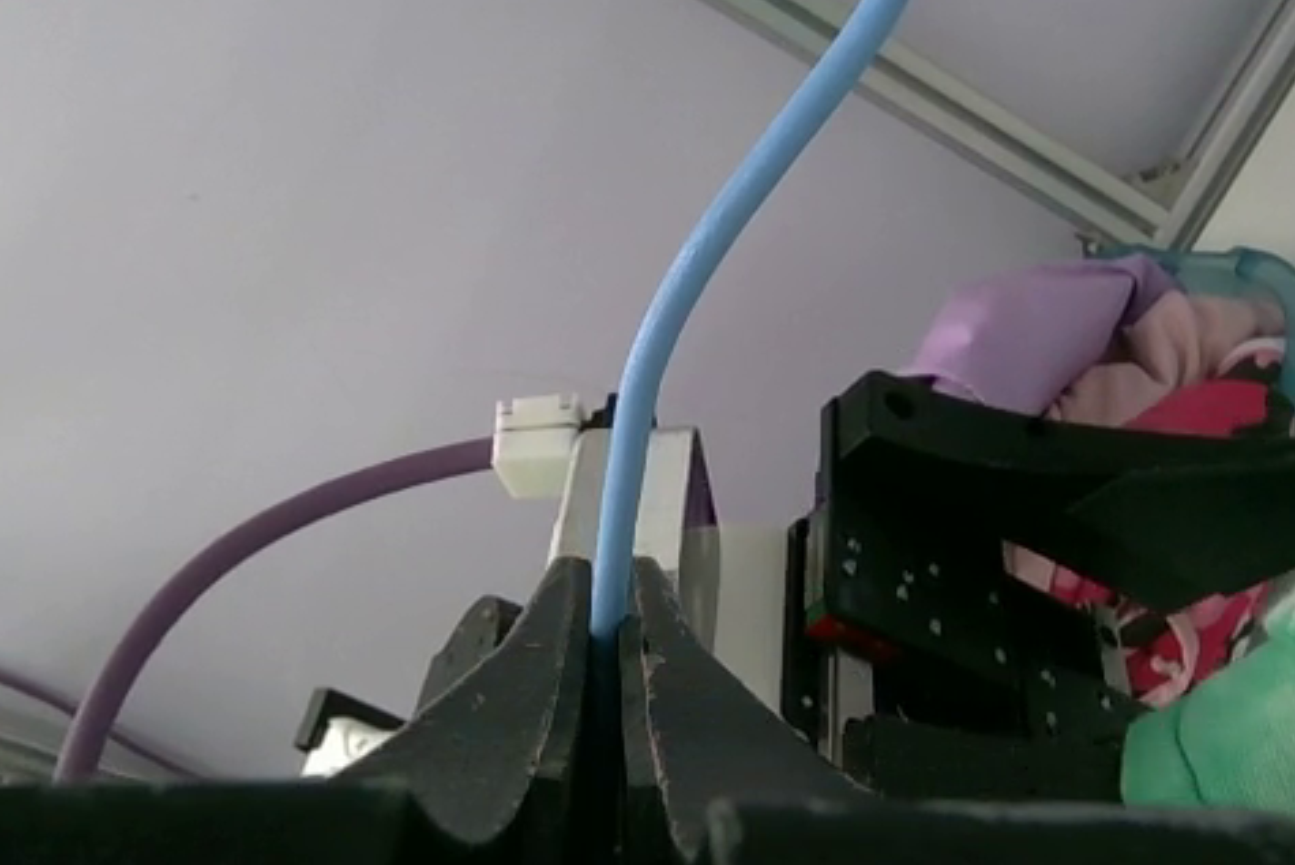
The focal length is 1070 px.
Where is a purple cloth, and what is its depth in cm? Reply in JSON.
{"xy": [1012, 336], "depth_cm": 52.4}
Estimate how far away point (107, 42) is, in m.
0.667
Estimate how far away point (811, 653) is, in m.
0.212
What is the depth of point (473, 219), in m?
0.743
